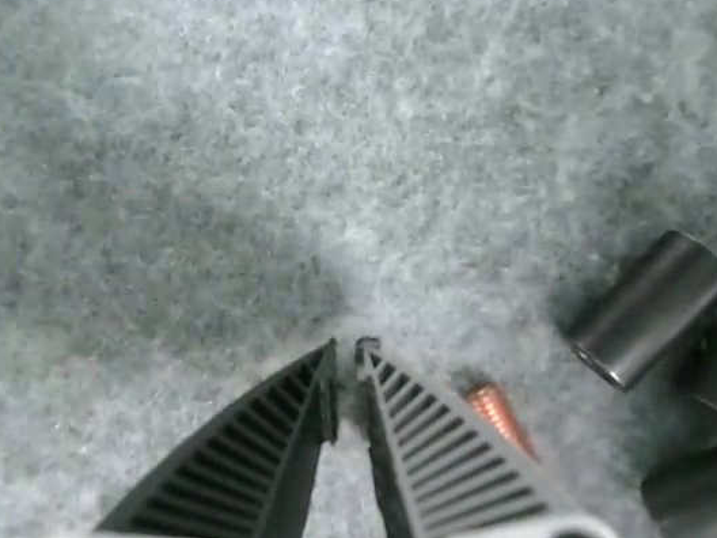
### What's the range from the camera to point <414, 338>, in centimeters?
15.0 centimeters

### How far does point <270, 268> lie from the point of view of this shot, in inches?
6.0 inches

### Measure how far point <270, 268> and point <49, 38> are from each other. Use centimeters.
8.1 centimeters

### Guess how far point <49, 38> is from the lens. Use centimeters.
15.7 centimeters

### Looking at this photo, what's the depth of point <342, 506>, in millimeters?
150 millimeters

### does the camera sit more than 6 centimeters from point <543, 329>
Yes

